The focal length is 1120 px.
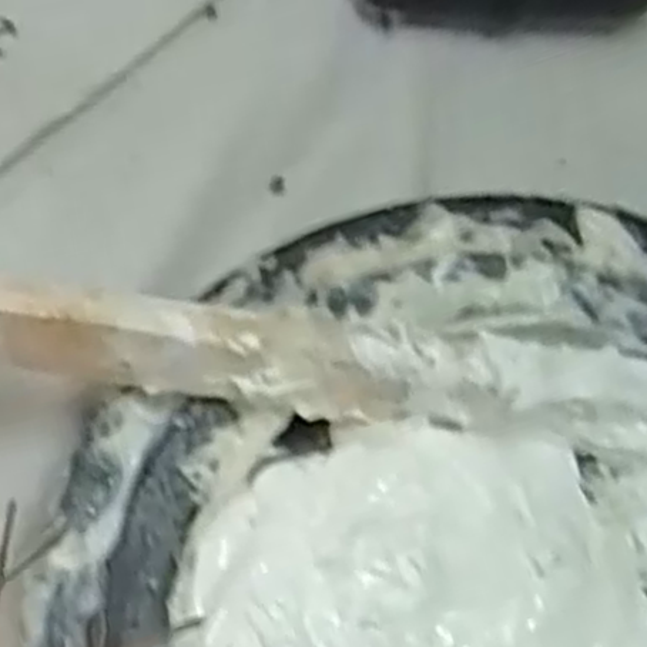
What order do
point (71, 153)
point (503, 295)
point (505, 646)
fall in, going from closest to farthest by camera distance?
point (505, 646) < point (503, 295) < point (71, 153)

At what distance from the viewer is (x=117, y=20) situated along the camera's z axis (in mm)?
420

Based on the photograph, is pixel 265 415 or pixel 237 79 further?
pixel 237 79

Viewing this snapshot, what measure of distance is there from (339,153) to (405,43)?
0.050 m

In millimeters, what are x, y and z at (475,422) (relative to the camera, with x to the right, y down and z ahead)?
(45, 30, 333)

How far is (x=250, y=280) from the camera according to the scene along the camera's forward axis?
13.55 inches

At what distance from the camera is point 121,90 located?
407 mm

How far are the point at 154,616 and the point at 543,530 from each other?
4.43 inches

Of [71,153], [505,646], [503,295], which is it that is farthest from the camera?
[71,153]

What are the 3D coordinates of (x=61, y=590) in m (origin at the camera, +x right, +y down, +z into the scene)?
(-0.074, 0.075, 0.304)

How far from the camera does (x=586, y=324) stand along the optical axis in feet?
1.146

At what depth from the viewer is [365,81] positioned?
421 millimetres

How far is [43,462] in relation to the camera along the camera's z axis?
1.152ft

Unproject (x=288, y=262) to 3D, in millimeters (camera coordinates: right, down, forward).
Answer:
(-11, -18, 348)

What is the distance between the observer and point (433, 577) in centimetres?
30.5

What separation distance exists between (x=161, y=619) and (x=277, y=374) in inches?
2.98

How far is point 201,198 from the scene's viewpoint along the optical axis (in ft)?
1.293

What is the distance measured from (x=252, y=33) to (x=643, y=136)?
14.5cm

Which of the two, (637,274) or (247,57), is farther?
(247,57)

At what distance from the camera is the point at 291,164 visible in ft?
1.331

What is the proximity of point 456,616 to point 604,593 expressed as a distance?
0.149ft

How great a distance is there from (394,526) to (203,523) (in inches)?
2.15

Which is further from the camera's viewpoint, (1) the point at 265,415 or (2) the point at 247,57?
(2) the point at 247,57
